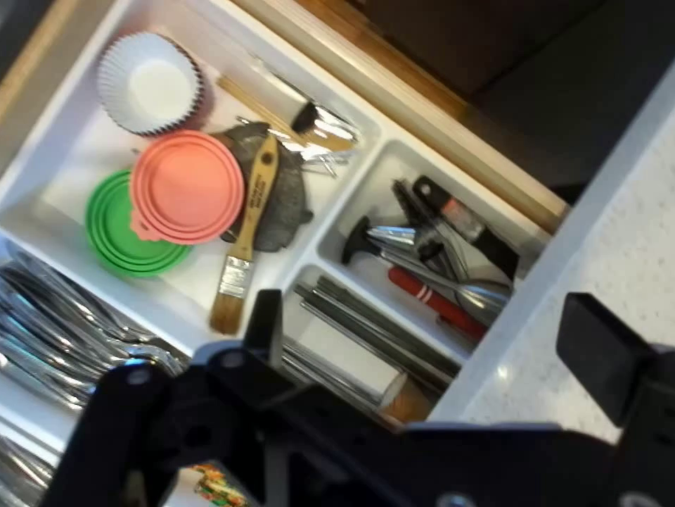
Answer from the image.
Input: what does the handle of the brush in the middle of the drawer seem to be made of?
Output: it looks like it's made of wood.
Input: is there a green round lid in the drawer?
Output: yes, there's a green round lid partly under a pinkish one.
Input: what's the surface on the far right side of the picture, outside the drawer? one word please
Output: countertop
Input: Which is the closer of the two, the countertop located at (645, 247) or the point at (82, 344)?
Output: countertop located at (645, 247)
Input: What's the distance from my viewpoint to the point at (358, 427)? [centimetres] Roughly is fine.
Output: 9
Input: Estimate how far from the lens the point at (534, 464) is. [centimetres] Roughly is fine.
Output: 9
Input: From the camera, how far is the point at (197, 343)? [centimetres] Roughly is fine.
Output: 42
